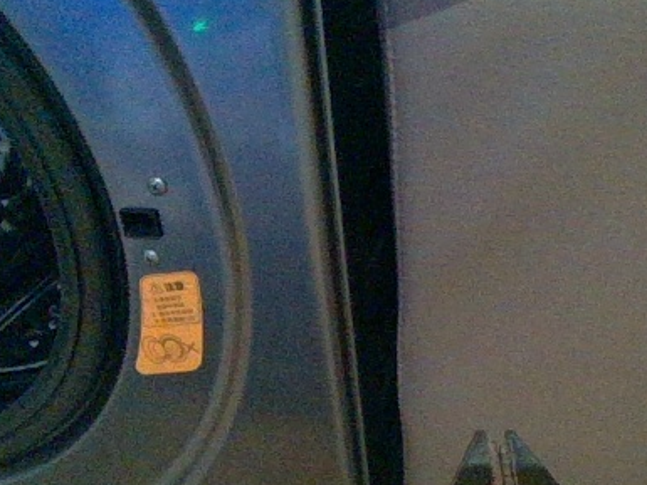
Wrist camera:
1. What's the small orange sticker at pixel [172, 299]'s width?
3.3 centimetres.
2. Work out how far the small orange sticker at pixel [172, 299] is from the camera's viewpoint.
33.9 centimetres.
